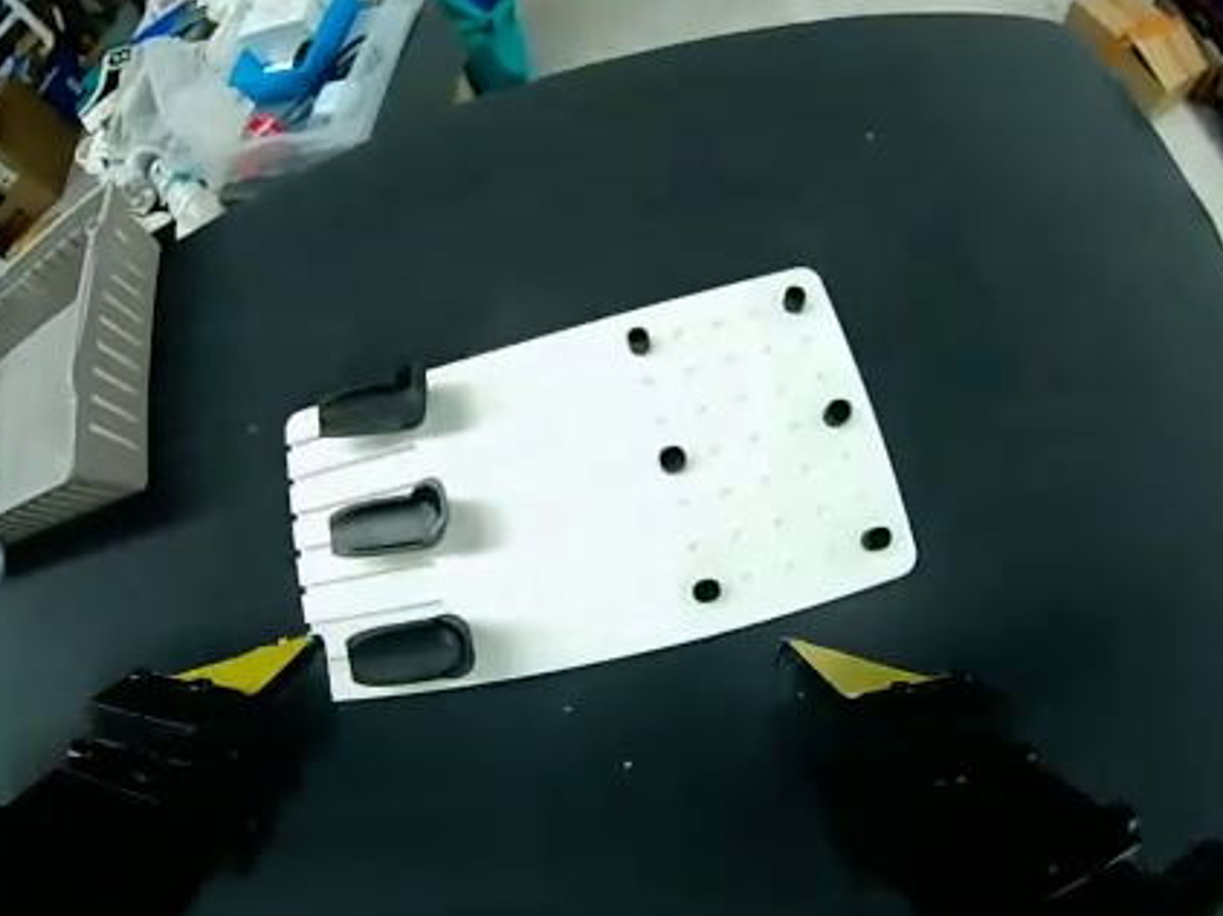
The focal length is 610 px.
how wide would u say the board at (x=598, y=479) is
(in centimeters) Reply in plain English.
From the image, the width of the board at (x=598, y=479) is estimated at 15.9cm.
